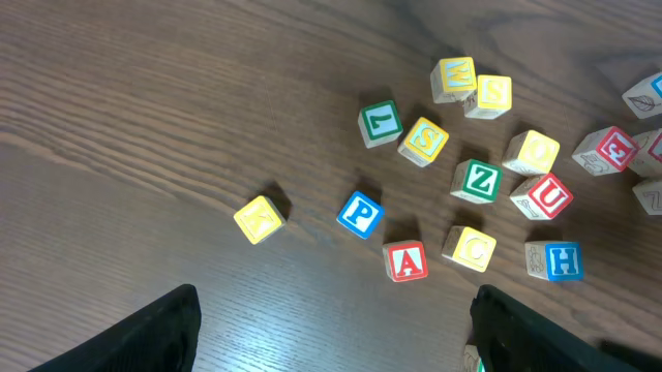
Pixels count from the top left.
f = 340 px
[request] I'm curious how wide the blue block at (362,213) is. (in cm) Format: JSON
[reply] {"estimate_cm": 3.1}
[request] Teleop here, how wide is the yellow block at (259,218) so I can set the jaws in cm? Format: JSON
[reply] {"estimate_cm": 3.2}
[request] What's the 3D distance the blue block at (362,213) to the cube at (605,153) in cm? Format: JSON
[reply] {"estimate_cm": 21.8}
